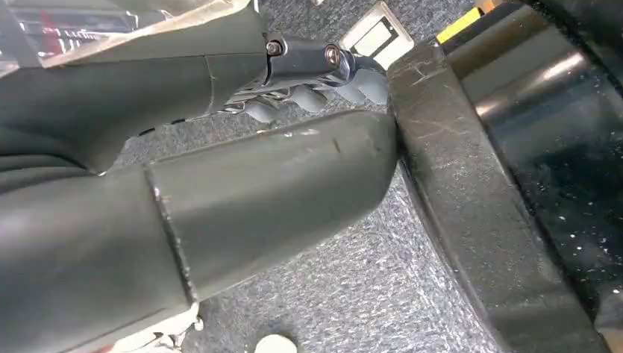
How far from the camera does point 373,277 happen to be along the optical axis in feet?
2.162

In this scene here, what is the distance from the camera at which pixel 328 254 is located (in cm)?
70.9

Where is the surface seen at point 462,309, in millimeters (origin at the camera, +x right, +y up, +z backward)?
(278, -244, -576)

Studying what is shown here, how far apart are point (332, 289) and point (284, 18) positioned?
612 mm

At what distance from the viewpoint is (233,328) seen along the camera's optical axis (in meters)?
0.913

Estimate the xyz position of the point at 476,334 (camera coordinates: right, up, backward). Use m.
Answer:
(0.299, -0.287, -0.568)

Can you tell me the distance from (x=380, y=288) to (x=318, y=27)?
550 millimetres

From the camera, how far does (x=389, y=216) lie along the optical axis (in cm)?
62.3

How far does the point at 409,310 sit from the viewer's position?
0.628 metres

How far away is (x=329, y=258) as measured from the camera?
70.8cm

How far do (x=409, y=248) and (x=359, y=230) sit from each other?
10.5cm

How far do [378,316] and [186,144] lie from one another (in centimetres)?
68.4

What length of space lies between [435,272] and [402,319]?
0.418ft

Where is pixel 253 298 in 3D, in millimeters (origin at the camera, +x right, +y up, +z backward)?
(-156, -329, -857)

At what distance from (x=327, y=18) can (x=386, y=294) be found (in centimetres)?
57.3

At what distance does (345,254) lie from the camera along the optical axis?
68.5 cm

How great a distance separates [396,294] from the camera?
2.092 feet

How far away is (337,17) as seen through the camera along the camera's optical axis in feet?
2.067
